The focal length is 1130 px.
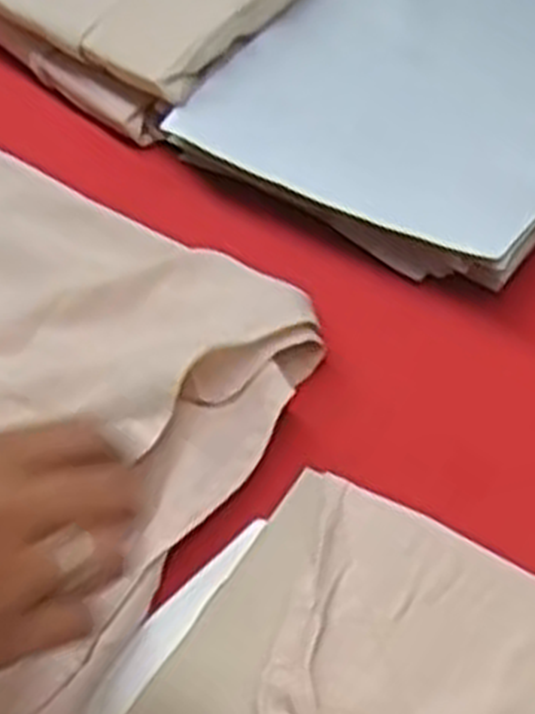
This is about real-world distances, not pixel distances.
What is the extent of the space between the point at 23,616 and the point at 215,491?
154 mm

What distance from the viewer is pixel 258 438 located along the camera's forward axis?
1.697 ft

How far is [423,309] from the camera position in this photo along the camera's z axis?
0.573 meters

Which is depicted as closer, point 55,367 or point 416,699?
point 416,699

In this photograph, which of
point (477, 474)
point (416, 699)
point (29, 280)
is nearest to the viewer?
point (416, 699)

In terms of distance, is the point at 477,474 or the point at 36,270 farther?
the point at 36,270

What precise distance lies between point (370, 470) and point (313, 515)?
3.9 cm

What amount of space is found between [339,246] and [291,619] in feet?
0.697

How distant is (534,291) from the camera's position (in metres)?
0.578

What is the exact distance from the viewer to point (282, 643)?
454 millimetres

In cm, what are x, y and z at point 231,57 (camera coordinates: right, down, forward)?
(-1.9, -16.7, 64.7)

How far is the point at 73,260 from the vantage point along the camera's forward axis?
1.980ft

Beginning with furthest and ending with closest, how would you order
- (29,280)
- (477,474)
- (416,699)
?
1. (29,280)
2. (477,474)
3. (416,699)

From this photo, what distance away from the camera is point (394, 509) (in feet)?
1.616

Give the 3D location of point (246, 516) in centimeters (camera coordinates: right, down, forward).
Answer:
(-0.9, 7.1, 50.6)

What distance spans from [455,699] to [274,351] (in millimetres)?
181

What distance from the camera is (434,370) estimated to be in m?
0.549

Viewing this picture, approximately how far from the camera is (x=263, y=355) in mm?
529

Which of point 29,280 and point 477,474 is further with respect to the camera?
point 29,280

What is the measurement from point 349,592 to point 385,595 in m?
0.015

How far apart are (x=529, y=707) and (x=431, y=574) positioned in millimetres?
69

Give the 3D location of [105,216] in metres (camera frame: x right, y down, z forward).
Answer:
(-0.086, -0.074, 0.617)

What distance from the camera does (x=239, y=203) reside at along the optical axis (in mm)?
624
